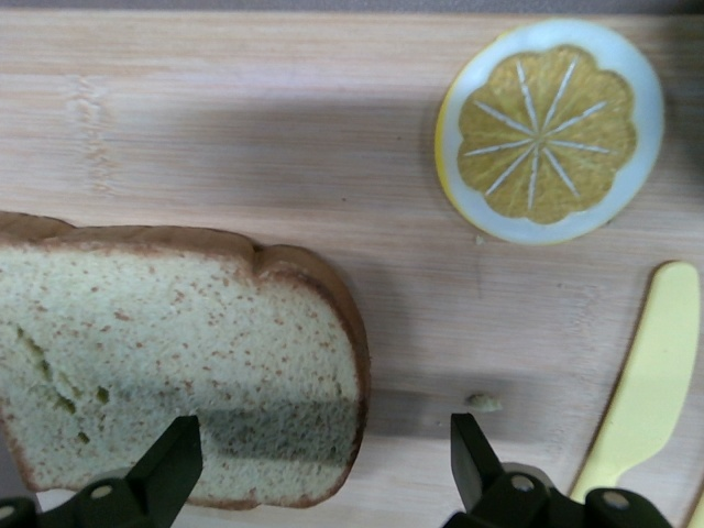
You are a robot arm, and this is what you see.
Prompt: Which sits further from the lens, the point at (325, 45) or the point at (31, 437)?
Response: point at (31, 437)

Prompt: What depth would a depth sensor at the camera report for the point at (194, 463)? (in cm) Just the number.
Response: 14.6

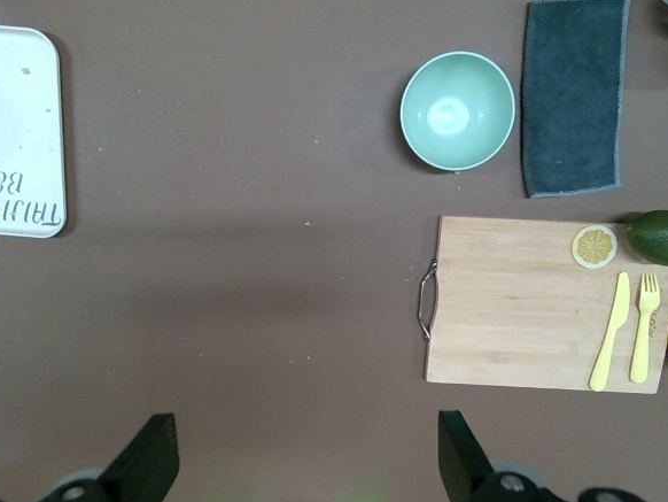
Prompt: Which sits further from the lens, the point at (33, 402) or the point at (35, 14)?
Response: point at (33, 402)

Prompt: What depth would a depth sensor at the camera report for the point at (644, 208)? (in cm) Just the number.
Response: 58.1

